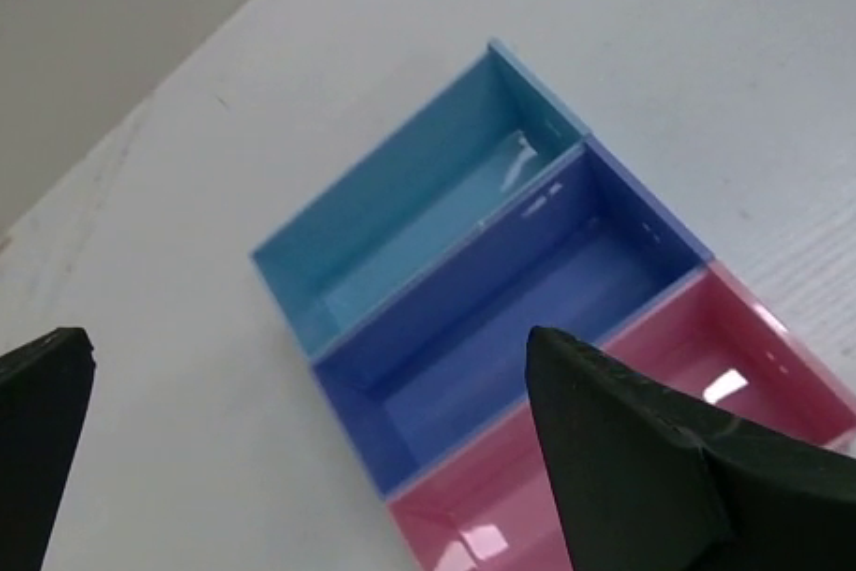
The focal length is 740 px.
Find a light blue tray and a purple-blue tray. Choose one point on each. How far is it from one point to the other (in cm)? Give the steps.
Light blue tray: pixel (420, 188), depth: about 41.1 cm
Purple-blue tray: pixel (514, 309), depth: about 37.9 cm
Gap across the image: about 8.0 cm
Depth gap = 41.1 - 37.9 = 3.2 cm
Distance = sqrt(gap across the image^2 + depth gap^2) = sqrt(8.0^2 + 3.2^2) = 8.6 cm
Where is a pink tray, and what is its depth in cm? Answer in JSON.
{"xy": [517, 512], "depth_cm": 34.7}
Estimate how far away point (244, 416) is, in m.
0.45
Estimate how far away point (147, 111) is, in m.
0.58
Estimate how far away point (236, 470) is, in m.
0.44
